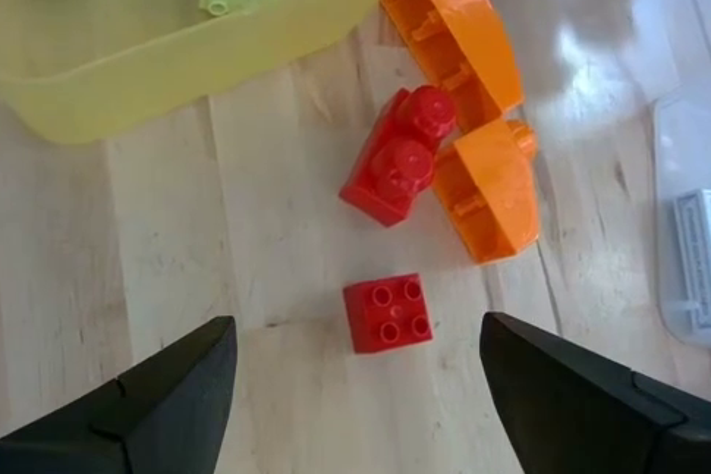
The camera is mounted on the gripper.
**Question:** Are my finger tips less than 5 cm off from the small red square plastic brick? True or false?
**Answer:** false

